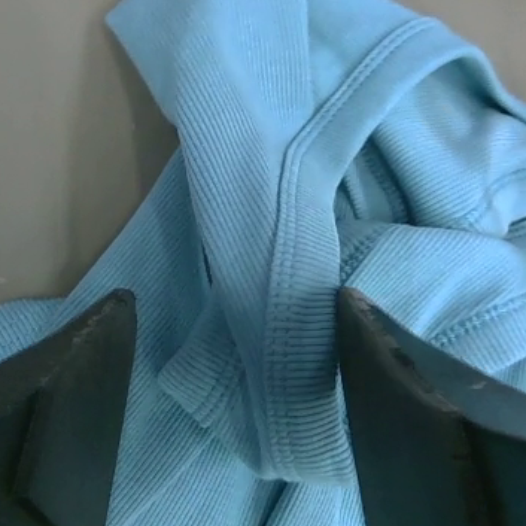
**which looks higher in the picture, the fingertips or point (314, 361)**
the fingertips

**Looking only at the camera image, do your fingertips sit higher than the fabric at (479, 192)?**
no

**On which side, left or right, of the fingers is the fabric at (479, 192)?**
right

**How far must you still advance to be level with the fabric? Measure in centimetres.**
approx. 4.6 cm

